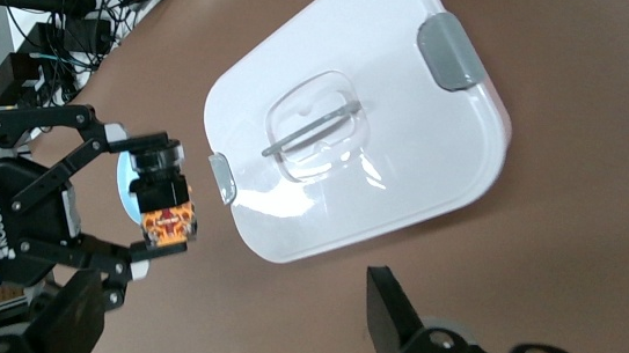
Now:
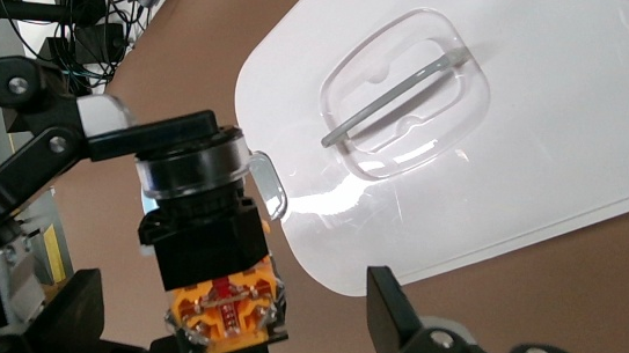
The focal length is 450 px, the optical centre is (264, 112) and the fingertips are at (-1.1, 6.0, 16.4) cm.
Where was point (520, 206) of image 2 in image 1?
[380, 208]
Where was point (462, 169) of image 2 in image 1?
[350, 182]
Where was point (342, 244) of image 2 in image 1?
[272, 225]
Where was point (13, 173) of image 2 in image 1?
[76, 157]
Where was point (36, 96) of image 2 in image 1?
[87, 123]
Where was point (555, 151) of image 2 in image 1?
[401, 175]
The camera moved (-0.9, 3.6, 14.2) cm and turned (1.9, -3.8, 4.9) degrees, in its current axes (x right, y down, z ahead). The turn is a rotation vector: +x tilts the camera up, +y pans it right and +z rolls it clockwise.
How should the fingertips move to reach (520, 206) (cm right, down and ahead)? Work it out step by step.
Match in image 1: (380, 208)
Lens distortion: small
Corrected for the turn = (380, 208) rotated by (-1.9, 3.8, -4.9) degrees = (422, 214)
Parallax in x = 422 - 520 = -98 px
Pixels from centre = 422 - 264 = 158 px
Depth = (focal length × move right - pixels from centre × move ahead) / parallax = (450 × (-0.9) - 158 × 14.2) / (-98) = (-405 - 2243.6) / (-98) = -2648.6 / (-98) = 27.0 cm
Right of the camera ≈ 15.6 cm
Down from the camera ≈ 5.7 cm
Offset = (right, down, depth) - fingertips = (15.6, 5.7, 27.0) - (-1.1, 6.0, 16.4) = (16.7, -0.3, 10.6) cm
If I closed now, would that point be between the fingertips? no
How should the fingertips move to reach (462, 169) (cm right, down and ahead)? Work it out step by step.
Match in image 1: (350, 182)
Lens distortion: small
Corrected for the turn = (350, 182) rotated by (-1.9, 3.8, -4.9) degrees = (388, 189)
Parallax in x = 388 - 462 = -74 px
Pixels from centre = 388 - 264 = 124 px
Depth = (focal length × move right - pixels from centre × move ahead) / parallax = (450 × (-0.9) - 124 × 14.2) / (-74) = (-405 - 1760.8) / (-74) = -2165.8 / (-74) = 29.3 cm
Right of the camera ≈ 13.0 cm
Down from the camera ≈ 3.7 cm
Offset = (right, down, depth) - fingertips = (13.0, 3.7, 29.3) - (-1.1, 6.0, 16.4) = (14.1, -2.3, 12.9) cm
If I closed now, would that point be between the fingertips? no
